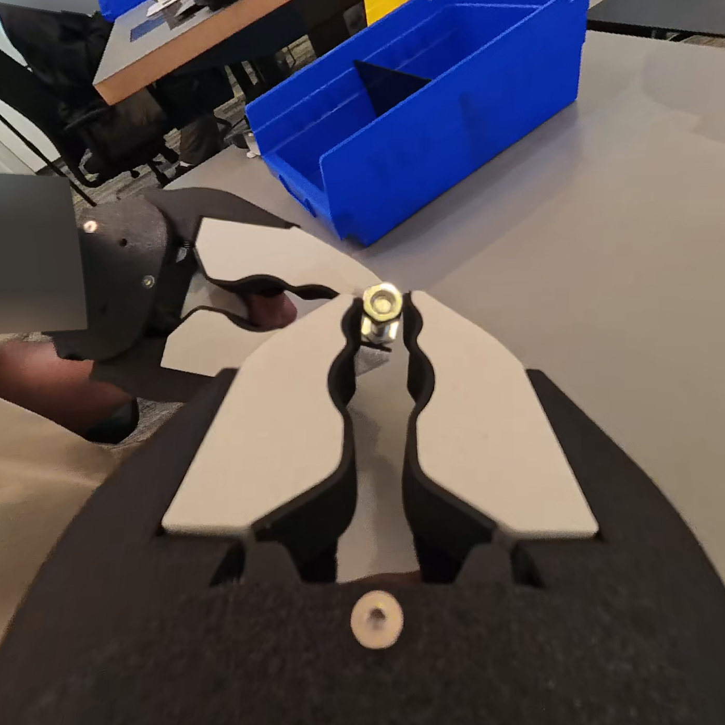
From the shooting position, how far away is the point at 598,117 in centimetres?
36.3

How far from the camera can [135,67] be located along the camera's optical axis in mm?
596

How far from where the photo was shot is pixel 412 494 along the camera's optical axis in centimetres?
7.4

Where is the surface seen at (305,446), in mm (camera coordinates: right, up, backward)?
(-10, -15, -78)

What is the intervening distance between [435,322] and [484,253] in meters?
0.244

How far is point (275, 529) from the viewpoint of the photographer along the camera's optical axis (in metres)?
0.067

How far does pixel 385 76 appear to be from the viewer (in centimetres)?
41.5

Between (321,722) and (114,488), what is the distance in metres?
0.048

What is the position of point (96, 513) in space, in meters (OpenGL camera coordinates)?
(-0.040, -0.023, -0.069)

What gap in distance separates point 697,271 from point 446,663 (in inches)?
11.64

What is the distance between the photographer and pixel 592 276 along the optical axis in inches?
10.83

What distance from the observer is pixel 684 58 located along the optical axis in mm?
361

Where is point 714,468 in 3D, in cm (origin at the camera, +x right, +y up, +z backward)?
(16.6, -4.9, -19.4)

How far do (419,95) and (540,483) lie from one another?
1.072ft

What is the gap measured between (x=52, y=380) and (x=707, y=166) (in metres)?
0.504

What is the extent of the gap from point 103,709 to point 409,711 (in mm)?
31

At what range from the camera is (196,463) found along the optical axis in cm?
7.5

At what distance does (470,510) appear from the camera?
67mm
